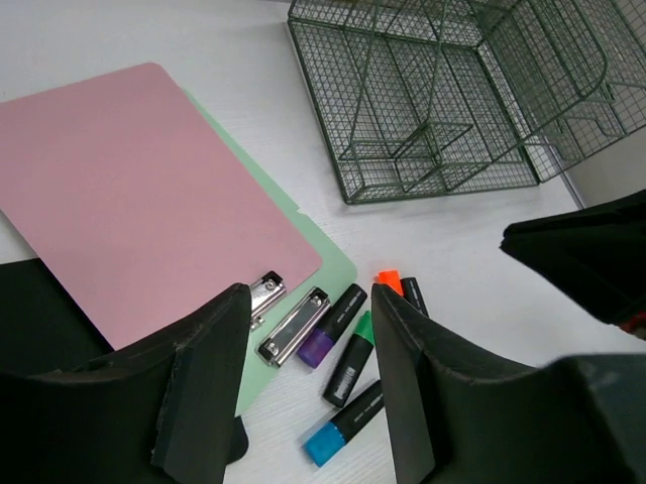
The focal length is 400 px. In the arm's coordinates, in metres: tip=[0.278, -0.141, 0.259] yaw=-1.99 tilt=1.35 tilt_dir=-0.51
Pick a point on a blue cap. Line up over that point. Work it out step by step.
Blue cap: pixel (326, 443)
Going straight down, the gripper lands at: (212, 374)
Gap right in the image ≈ 0.109 m
Gap up in the image ≈ -0.056 m
Image right, in the arm's axes = (cos(yaw), sin(yaw)) = (cos(-1.99), sin(-1.99)) = (-0.407, -0.913)
Image up, in the arm's axes = (-sin(yaw), cos(yaw)) = (0.913, -0.407)
Move = gap right · image right + gap up · image up = 0.109 · (-0.407, -0.913) + (-0.056) · (0.913, -0.407) = (-0.095, -0.077) m
Goal = tip + move = (0.278, -0.141) + (-0.095, -0.077) = (0.183, -0.218) m
Length of the move = √((-0.095)² + (-0.077)²) = 0.122 m
Lined up to begin with (within 0.02 m)? 0.122 ≥ 0.02, so no
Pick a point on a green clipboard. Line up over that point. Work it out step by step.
Green clipboard: pixel (337, 272)
Going straight down, the gripper lands at: (212, 374)
Gap right in the image ≈ 0.127 m
Gap up in the image ≈ 0.119 m
Image right, in the arm's axes = (cos(yaw), sin(yaw)) = (cos(-1.99), sin(-1.99)) = (-0.407, -0.913)
Image up, in the arm's axes = (-sin(yaw), cos(yaw)) = (0.913, -0.407)
Move = gap right · image right + gap up · image up = 0.127 · (-0.407, -0.913) + 0.119 · (0.913, -0.407) = (0.057, -0.164) m
Goal = tip + move = (0.278, -0.141) + (0.057, -0.164) = (0.335, -0.305) m
Length of the move = √(0.057² + (-0.164)²) = 0.174 m
Lined up to begin with (within 0.02 m)? 0.174 ≥ 0.02, so no
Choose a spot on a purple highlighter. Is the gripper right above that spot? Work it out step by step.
Purple highlighter: pixel (339, 317)
Going straight down, the gripper lands at: (212, 374)
Gap right in the image ≈ 0.123 m
Gap up in the image ≈ 0.065 m
Image right, in the arm's axes = (cos(yaw), sin(yaw)) = (cos(-1.99), sin(-1.99)) = (-0.407, -0.913)
Image up, in the arm's axes = (-sin(yaw), cos(yaw)) = (0.913, -0.407)
Move = gap right · image right + gap up · image up = 0.123 · (-0.407, -0.913) + 0.065 · (0.913, -0.407) = (0.009, -0.139) m
Goal = tip + move = (0.278, -0.141) + (0.009, -0.139) = (0.287, -0.280) m
Length of the move = √(0.009² + (-0.139)²) = 0.139 m
Lined up (within 0.02 m)? 0.139 ≥ 0.02, so no
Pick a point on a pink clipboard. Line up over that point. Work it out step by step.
Pink clipboard: pixel (124, 191)
Going straight down, the gripper lands at: (212, 374)
Gap right in the image ≈ -0.105 m
Gap up in the image ≈ 0.167 m
Image right, in the arm's axes = (cos(yaw), sin(yaw)) = (cos(-1.99), sin(-1.99)) = (-0.407, -0.913)
Image up, in the arm's axes = (-sin(yaw), cos(yaw)) = (0.913, -0.407)
Move = gap right · image right + gap up · image up = -0.105 · (-0.407, -0.913) + 0.167 · (0.913, -0.407) = (0.195, 0.028) m
Goal = tip + move = (0.278, -0.141) + (0.195, 0.028) = (0.473, -0.113) m
Length of the move = √(0.195² + 0.028²) = 0.197 m
Lined up to begin with (within 0.02 m)? 0.197 ≥ 0.02, so no
